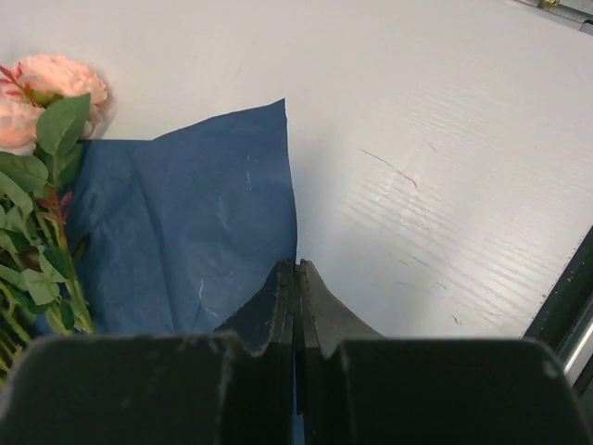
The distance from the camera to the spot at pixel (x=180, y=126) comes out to 29.7 cm.
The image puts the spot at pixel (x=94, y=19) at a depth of 32.2 cm.
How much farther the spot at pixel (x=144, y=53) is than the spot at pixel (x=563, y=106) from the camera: 7.5 cm.
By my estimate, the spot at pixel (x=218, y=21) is 29.4 cm from the camera.
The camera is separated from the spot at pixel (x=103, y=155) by 30.6 cm.
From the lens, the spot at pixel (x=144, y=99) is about 30.6 cm away.
